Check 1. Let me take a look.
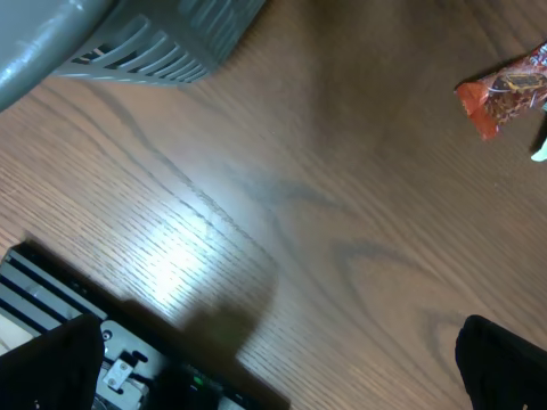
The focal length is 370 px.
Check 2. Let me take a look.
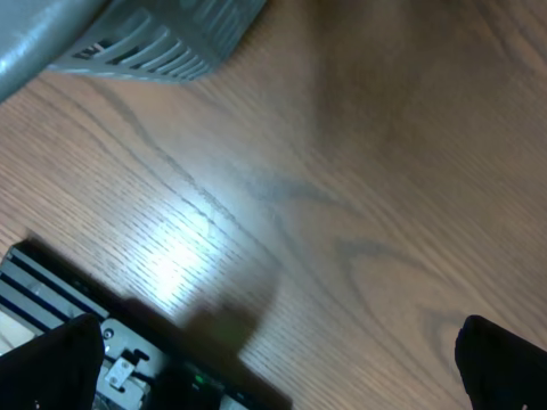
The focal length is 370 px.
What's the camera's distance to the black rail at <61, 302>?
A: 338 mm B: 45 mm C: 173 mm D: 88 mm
A

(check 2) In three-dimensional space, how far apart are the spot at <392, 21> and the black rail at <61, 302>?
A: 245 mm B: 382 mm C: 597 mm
B

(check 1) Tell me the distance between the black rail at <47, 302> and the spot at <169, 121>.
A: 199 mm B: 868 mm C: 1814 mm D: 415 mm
A

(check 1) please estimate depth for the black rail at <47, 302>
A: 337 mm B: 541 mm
A

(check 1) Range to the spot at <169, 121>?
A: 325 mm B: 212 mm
A

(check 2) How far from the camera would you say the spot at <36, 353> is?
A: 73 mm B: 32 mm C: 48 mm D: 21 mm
A

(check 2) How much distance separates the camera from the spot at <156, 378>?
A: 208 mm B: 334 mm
B

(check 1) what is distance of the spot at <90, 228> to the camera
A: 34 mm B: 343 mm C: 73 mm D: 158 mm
B

